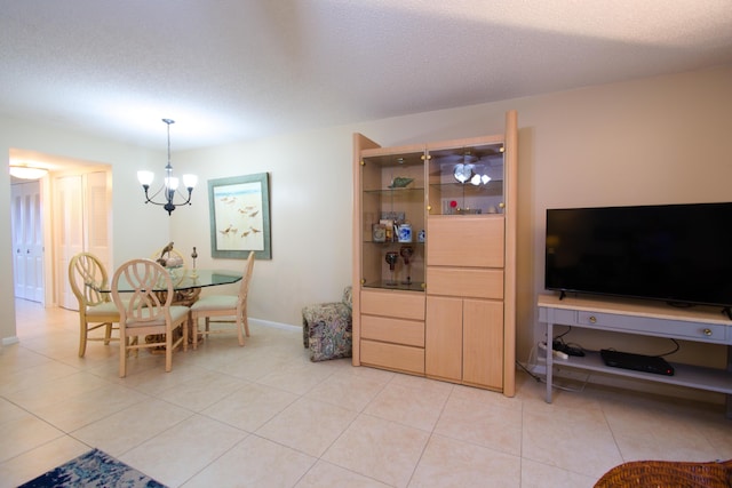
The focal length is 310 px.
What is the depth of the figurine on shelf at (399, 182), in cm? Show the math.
Opposite edges: (390, 182), (413, 181)
Physical size: about 21.6 cm
Size in the image = sqrt((413 - 390)^2 + (182 - 181)^2) = 23 px
Distance = focal length * physical size / size in the image = 310 * 21.6 / 23 = 291.1 cm
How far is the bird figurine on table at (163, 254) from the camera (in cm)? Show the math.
Opposite edges: (172, 241), (161, 265)
Physical size: about 28.4 cm
Size in the image = sqrt((172 - 161)^2 + (265 - 241)^2) = 26 px
Distance = focal length * physical size / size in the image = 310 * 28.4 / 26 = 338.6 cm
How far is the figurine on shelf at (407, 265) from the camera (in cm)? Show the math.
Opposite edges: (407, 244), (407, 284)
Physical size: about 38.2 cm
Size in the image = 284 - 244 = 40 px
Distance = focal length * physical size / size in the image = 310 * 38.2 / 40 = 296.1 cm
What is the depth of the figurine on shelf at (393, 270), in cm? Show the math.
Opposite edges: (392, 250), (392, 285)
Physical size: about 33.7 cm
Size in the image = 285 - 250 = 35 px
Distance = focal length * physical size / size in the image = 310 * 33.7 / 35 = 298.5 cm
